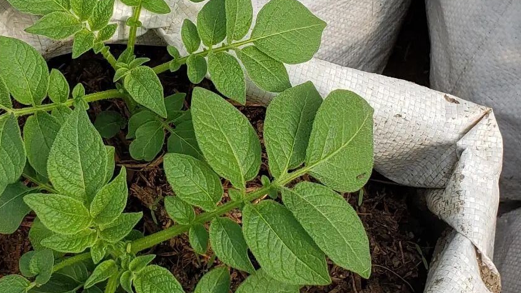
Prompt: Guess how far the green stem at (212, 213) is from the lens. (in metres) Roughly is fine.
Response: 0.72

